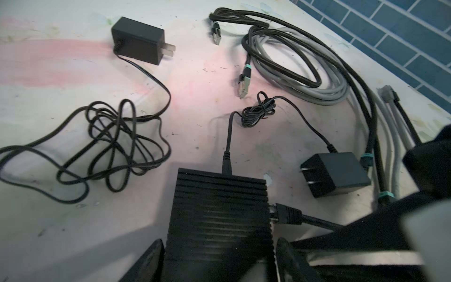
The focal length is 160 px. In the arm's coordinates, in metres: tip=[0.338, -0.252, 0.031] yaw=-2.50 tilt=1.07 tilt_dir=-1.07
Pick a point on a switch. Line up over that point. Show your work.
Switch: pixel (219, 209)
Spot straight below the gripper: (218, 245)
Gap right in the picture: about -0.001 m
Gap up in the picture: about 0.019 m
Picture right, in the arm's axes = (cos(yaw), sin(yaw)) = (cos(-2.50), sin(-2.50)) = (-0.801, -0.598)
Picture up, in the arm's axes = (-sin(yaw), cos(yaw)) = (0.598, -0.801)
Move = gap right * picture right + gap up * picture up = -0.001 * (-0.801, -0.598) + 0.019 * (0.598, -0.801) = (0.012, -0.015) m
Target = tip + move = (0.338, -0.252) + (0.012, -0.015) = (0.350, -0.267) m
Length of the move = sqrt(0.012^2 + (-0.015)^2) = 0.019 m
Lined up before the move (within 0.02 m)? 0.019 < 0.02, so yes
